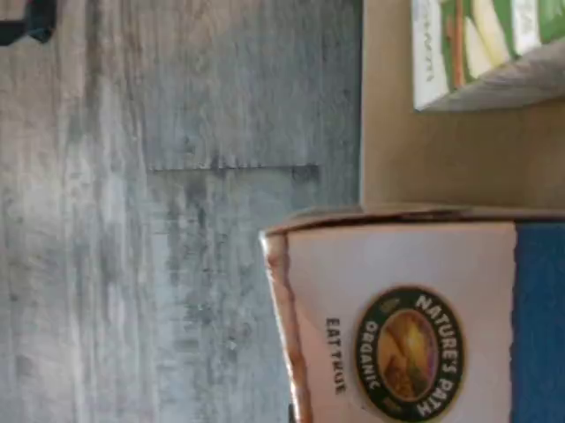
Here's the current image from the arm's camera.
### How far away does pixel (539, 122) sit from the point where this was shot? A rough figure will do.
31 centimetres.

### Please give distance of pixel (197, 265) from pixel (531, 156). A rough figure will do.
24 centimetres.

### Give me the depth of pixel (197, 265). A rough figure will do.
41 centimetres.

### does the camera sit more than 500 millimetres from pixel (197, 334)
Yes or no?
No.

